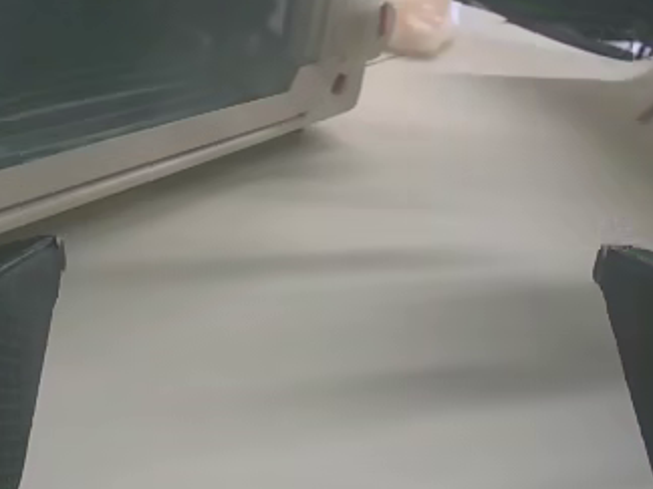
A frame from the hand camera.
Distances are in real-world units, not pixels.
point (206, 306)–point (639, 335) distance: 22.4 cm
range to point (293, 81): 40.4 cm
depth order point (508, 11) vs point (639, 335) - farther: point (508, 11)
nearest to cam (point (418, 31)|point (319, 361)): point (319, 361)
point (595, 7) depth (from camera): 29.5 cm
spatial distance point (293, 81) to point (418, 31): 23.6 cm
